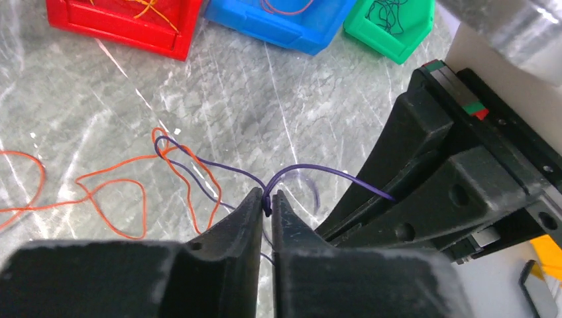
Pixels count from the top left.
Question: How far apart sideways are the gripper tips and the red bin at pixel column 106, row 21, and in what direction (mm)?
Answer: Left 157mm

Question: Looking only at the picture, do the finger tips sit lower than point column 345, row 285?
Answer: No

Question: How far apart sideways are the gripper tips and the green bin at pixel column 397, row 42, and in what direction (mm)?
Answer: Right 186mm

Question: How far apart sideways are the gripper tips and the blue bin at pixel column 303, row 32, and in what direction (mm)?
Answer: Right 32mm

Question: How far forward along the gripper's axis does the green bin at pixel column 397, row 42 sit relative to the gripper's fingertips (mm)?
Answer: Around 347mm

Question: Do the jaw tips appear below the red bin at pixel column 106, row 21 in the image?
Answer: Yes

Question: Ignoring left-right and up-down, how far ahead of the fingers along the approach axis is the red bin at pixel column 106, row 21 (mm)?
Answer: Around 184mm

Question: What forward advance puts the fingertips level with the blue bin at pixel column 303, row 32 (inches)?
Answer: Around 10.3in

